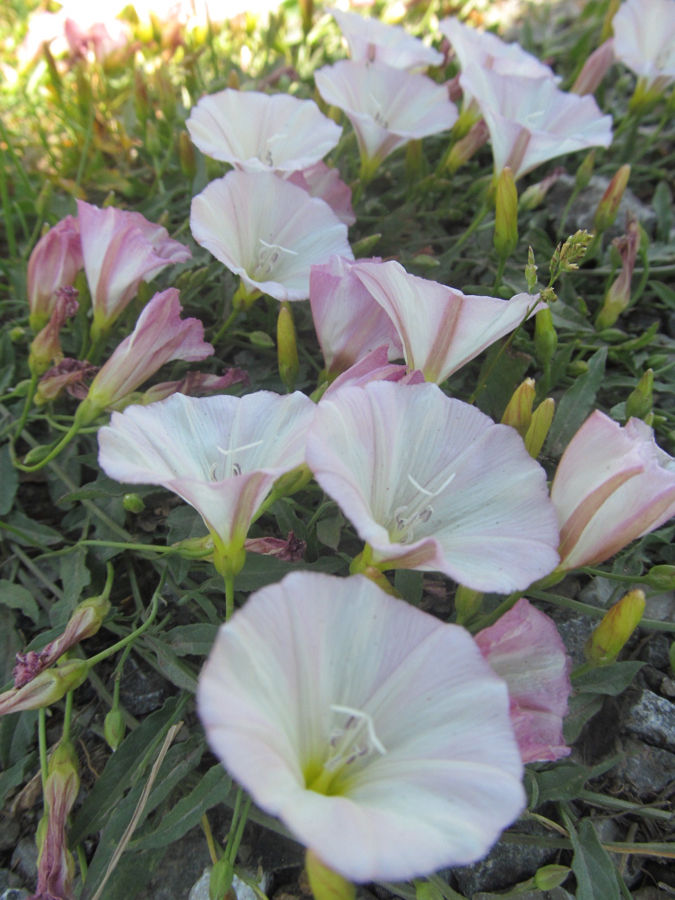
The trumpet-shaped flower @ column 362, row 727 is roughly 2.6 cm across.
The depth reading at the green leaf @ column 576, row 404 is 11.2 cm.
